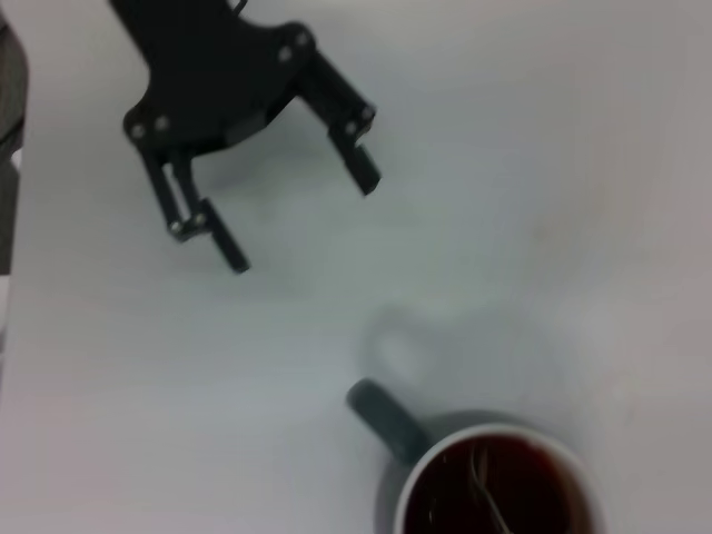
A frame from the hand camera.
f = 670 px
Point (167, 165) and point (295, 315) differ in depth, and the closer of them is point (167, 165).
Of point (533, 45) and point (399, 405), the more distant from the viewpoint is point (533, 45).
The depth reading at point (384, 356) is 34.3 centimeters.
